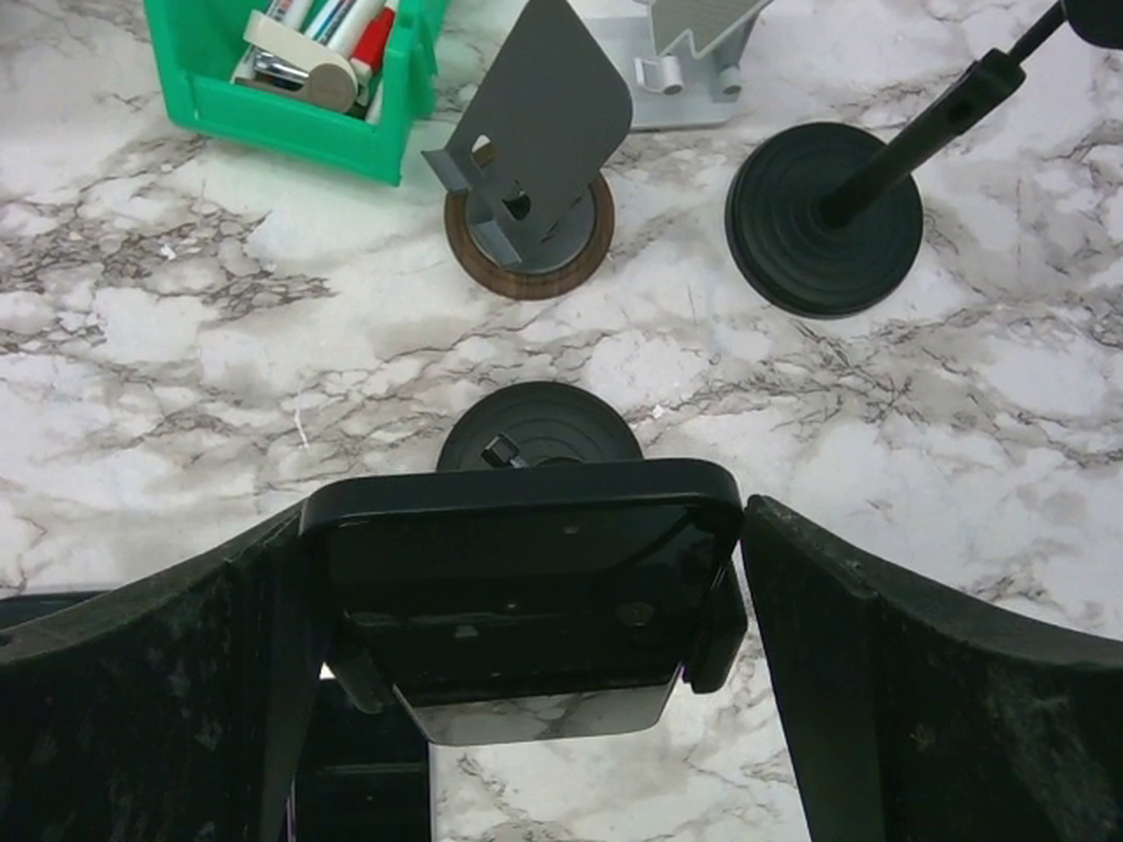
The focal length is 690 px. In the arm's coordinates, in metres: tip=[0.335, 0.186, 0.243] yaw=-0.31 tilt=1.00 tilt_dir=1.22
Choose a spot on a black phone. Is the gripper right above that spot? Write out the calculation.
Black phone: at (529, 604)
Where the gripper would land: (539, 516)
Offset right in the image ~ -0.002 m
Offset up in the image ~ -0.016 m
Image right, in the arm's axes = (cos(yaw), sin(yaw)) = (cos(-0.31), sin(-0.31)) = (0.952, -0.305)
Image up, in the arm's axes = (-sin(yaw), cos(yaw)) = (0.305, 0.952)
Move = offset right * image right + offset up * image up = -0.002 * (0.952, -0.305) + (-0.016) * (0.305, 0.952) = (-0.007, -0.015) m
Goal = tip + move = (0.335, 0.186) + (-0.007, -0.015) = (0.328, 0.171) m
Distance to move = sqrt((-0.007)**2 + (-0.015)**2) = 0.017 m
Lined up (within 0.02 m)? 0.017 < 0.02, so yes
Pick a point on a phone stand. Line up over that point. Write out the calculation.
Phone stand: at (529, 206)
Where the gripper would land: (539, 516)
Offset right in the image ~ -0.001 m
Offset up in the image ~ 0.145 m
Image right, in the arm's axes = (cos(yaw), sin(yaw)) = (cos(-0.31), sin(-0.31)) = (0.952, -0.305)
Image up, in the arm's axes = (-sin(yaw), cos(yaw)) = (0.305, 0.952)
Move = offset right * image right + offset up * image up = -0.001 * (0.952, -0.305) + 0.145 * (0.305, 0.952) = (0.043, 0.138) m
Goal = tip + move = (0.335, 0.186) + (0.043, 0.138) = (0.378, 0.324) m
Distance to move = sqrt(0.043**2 + 0.138**2) = 0.145 m
Already lined up (within 0.02 m)? 0.145 >= 0.02, so no
